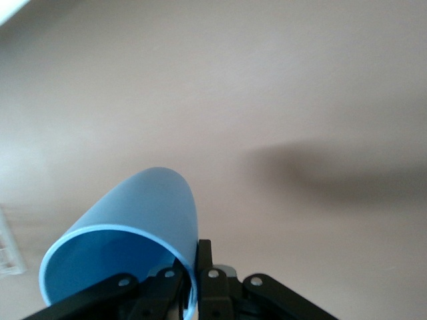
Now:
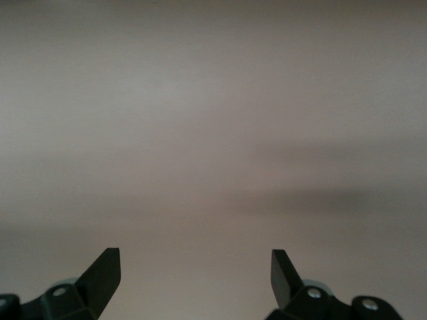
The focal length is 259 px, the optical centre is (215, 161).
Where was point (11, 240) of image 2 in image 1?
hidden
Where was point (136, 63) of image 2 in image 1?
[225, 10]
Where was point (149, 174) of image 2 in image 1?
[263, 159]
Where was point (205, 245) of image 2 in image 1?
[359, 249]
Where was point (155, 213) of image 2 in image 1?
[279, 210]
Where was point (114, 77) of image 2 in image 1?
[200, 39]
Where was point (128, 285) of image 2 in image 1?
hidden
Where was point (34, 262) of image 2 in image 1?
hidden
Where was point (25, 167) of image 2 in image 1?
[127, 170]
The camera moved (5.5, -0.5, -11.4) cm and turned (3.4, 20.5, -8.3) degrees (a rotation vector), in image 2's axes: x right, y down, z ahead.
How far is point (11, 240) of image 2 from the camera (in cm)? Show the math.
In image 1: hidden, so can't triangulate
Estimated depth ≈ 51.6 cm
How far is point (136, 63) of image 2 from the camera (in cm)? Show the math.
In image 1: (225, 10)
Lens distortion: small
Corrected for the turn = (225, 10) rotated by (-3.4, -20.5, 8.3) degrees = (152, 21)
Parallax in y = 21 - 63 = -42 px
Pixels from centre = 21 - 161 = -140 px
Depth = (focal length * move down - pixels from centre * move ahead) / parallax = (259 * (-0.5) - (-140) * (-11.4)) / (-42) = (-129.5 - 1596) / (-42) = -1725.5 / (-42) = 41.1 cm
